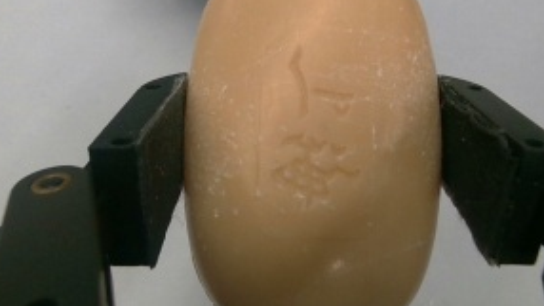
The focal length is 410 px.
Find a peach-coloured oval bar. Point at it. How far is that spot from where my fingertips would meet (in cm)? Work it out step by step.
Where the fingertips would meet: pixel (301, 96), depth ≈ 10.8 cm
Peach-coloured oval bar: pixel (312, 105), depth ≈ 8.5 cm
Forward = object depth - fingertip depth = 8.5 - 10.8 = -2.3 cm
Right of the fingertips ≈ 0.1 cm
Down from the fingertips ≈ 0.3 cm
Total distance = sqrt(forward^2 + right^2 + down^2) = sqrt((-2.3)^2 + 0.1^2 + 0.3^2) = 2.3 cm
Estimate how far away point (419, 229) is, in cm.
8.9
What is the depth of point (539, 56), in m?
0.222
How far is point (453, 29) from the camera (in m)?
0.227
